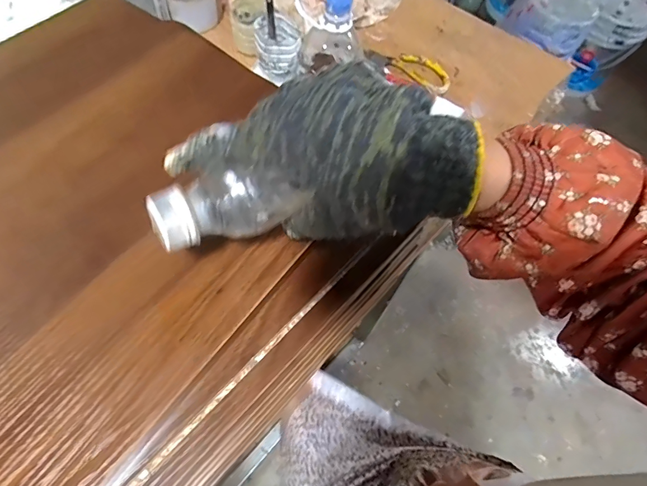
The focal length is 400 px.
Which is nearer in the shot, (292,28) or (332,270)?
(332,270)

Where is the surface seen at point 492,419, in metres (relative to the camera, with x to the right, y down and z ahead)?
(0.516, 0.539, 1.213)

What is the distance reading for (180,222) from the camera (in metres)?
0.21

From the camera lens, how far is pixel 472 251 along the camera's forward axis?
0.821ft

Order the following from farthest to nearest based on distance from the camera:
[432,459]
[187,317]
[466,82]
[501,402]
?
1. [501,402]
2. [466,82]
3. [432,459]
4. [187,317]

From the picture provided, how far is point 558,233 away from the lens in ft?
0.70

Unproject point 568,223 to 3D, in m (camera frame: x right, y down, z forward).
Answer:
(0.127, -0.010, 0.207)

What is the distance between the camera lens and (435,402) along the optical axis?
4.076ft

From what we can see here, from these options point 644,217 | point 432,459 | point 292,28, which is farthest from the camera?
point 292,28

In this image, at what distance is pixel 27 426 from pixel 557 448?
136.6cm

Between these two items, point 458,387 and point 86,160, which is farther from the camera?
point 458,387

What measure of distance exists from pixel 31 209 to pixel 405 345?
3.857 ft

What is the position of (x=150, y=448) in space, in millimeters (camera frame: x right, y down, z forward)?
(-100, 118, 229)

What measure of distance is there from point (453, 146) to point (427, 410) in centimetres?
120.5

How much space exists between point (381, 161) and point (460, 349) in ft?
4.00

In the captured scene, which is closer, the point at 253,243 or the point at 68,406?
the point at 68,406

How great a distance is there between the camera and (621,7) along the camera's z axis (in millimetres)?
1516

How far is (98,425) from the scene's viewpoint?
221 mm

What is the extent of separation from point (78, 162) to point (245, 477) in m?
1.04

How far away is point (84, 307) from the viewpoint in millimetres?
250

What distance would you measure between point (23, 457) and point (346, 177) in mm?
225

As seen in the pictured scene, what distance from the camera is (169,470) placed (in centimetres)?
22.4

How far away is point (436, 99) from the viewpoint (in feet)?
2.05
